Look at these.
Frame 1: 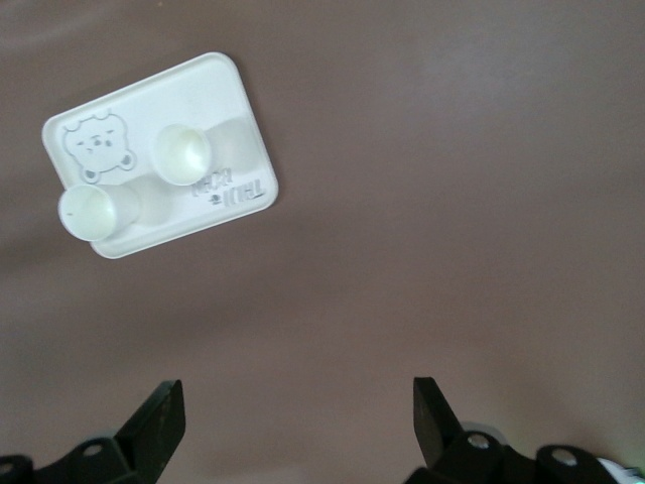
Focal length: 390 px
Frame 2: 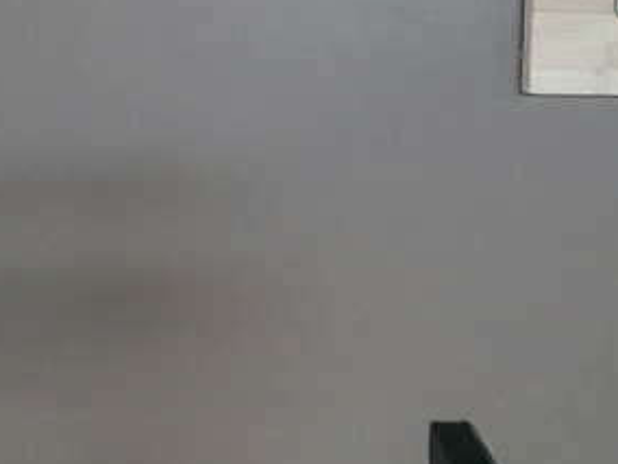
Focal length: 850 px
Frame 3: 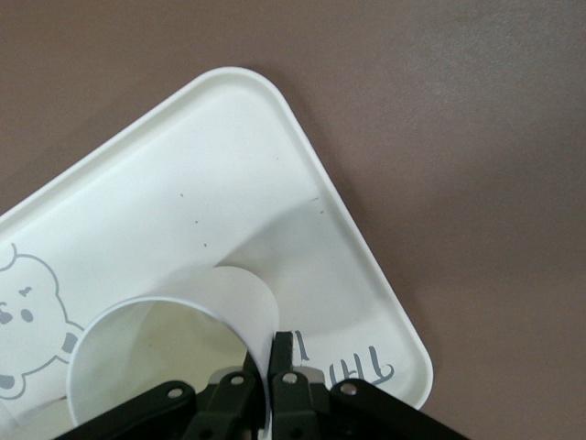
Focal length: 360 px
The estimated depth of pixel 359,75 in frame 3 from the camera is 184 millimeters.
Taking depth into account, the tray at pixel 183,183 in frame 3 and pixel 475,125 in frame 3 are 161 millimeters apart.
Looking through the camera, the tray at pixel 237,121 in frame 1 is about 539 millimeters away.
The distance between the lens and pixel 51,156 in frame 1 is 578 millimeters.
